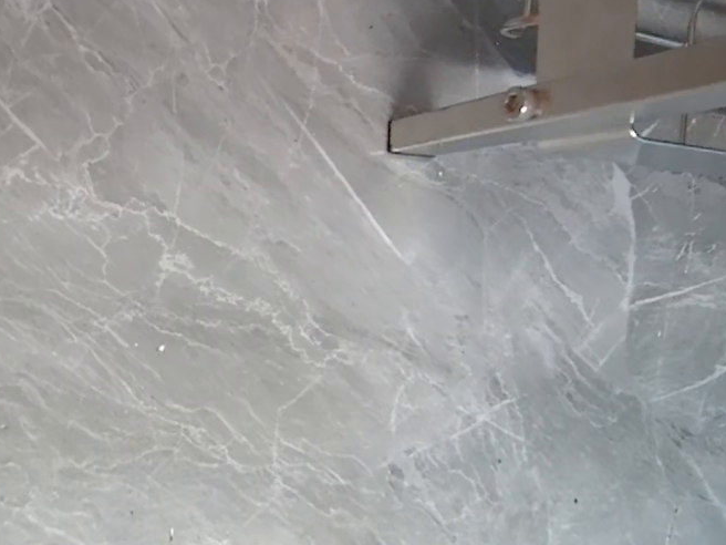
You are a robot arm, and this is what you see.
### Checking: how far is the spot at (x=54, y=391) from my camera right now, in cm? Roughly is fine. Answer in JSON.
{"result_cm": 19}

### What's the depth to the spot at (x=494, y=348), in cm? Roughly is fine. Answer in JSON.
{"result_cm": 29}

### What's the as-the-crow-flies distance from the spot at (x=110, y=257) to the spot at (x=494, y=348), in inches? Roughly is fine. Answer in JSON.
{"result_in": 6}

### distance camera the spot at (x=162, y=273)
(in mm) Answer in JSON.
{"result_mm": 210}

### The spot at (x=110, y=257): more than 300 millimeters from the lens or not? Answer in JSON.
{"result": false}

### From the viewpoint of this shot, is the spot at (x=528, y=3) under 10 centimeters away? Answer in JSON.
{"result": false}

